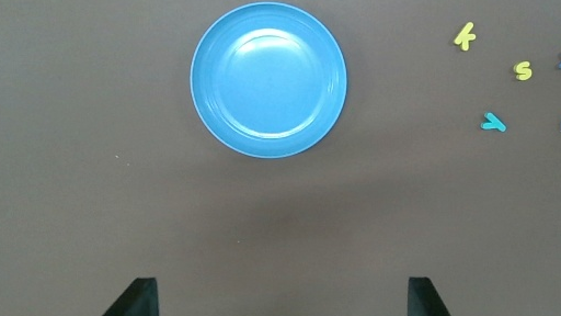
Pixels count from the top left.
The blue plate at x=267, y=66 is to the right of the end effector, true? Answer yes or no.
No.

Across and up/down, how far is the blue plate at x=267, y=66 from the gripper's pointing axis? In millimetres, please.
47 to the left, then 106 up

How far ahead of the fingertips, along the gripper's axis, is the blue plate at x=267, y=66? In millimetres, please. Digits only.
401

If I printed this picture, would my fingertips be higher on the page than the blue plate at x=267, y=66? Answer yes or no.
No.

